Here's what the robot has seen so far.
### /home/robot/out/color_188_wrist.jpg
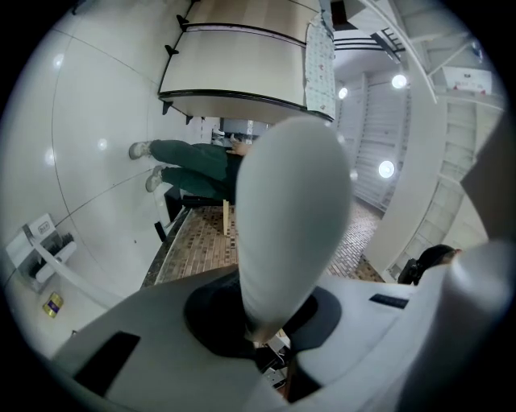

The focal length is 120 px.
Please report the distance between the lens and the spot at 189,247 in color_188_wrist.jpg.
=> about 44.5 inches
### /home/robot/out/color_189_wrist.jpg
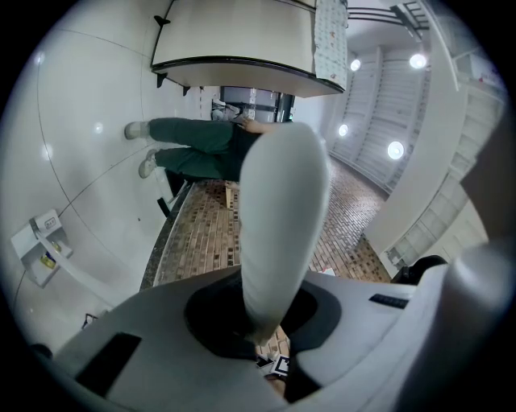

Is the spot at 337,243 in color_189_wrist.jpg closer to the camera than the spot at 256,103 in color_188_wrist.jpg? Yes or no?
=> no
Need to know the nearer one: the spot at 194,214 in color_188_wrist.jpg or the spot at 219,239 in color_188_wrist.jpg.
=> the spot at 219,239 in color_188_wrist.jpg
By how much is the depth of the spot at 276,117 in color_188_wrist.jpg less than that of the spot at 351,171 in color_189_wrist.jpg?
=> 88.6 inches
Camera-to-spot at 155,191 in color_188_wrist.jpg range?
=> about 37.8 inches
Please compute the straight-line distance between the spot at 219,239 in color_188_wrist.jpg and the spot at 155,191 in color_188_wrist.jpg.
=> about 32.8 inches
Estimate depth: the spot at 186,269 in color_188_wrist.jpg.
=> about 35.8 inches
